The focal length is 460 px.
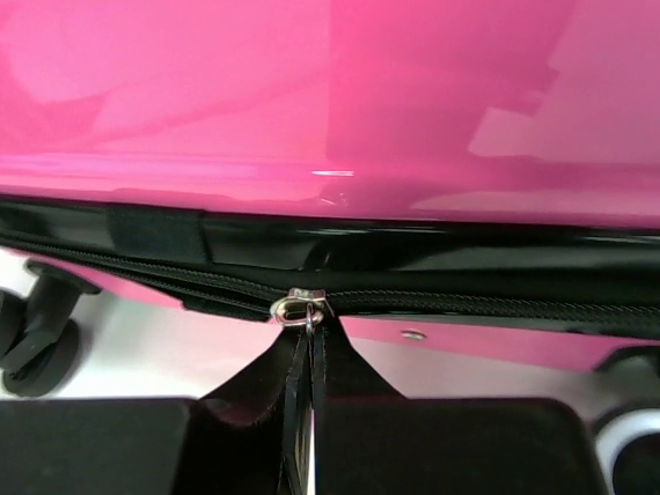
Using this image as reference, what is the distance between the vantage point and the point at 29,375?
0.901 ft

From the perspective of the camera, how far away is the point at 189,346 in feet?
0.87

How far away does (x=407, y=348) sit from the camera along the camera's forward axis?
0.23 meters

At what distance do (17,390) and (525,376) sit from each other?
287 mm

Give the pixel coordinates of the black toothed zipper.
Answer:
(482,304)

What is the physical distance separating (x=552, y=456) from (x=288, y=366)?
69 mm

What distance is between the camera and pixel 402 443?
0.03m

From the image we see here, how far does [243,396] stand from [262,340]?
182 millimetres

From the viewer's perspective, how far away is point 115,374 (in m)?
0.27

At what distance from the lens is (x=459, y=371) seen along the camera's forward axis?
21.5 cm

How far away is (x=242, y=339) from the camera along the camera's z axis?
0.26 m

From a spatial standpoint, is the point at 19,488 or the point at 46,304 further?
the point at 46,304

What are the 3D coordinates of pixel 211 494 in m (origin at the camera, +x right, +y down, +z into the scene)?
(-0.010, 0.021, 0.038)

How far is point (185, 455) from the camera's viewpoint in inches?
1.26

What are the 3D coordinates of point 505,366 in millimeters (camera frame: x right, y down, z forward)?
(82, 56, 212)

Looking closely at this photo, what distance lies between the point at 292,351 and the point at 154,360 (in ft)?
0.64

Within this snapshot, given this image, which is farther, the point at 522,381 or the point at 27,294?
the point at 27,294

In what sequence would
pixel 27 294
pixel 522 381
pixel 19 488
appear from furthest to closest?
pixel 27 294 → pixel 522 381 → pixel 19 488
